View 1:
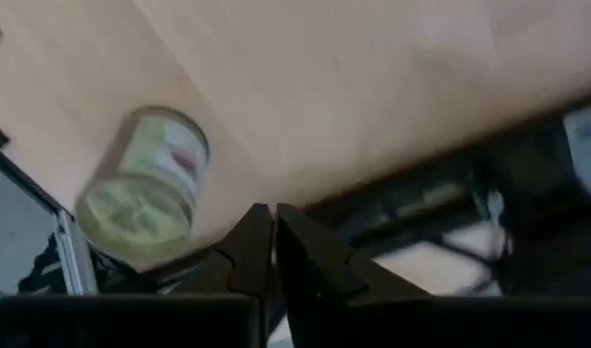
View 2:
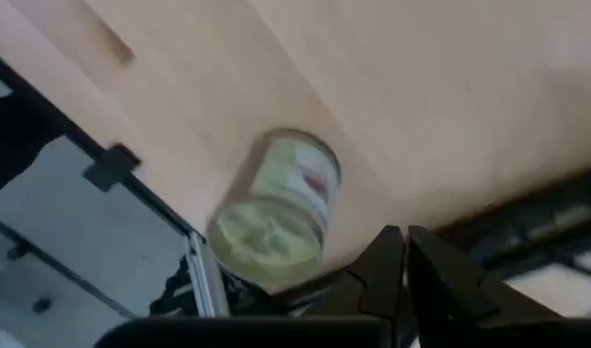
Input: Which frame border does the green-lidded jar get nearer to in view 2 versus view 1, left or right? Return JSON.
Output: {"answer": "right"}
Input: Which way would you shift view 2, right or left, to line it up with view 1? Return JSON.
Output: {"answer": "left"}
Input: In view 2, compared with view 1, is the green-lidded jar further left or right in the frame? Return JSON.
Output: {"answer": "right"}
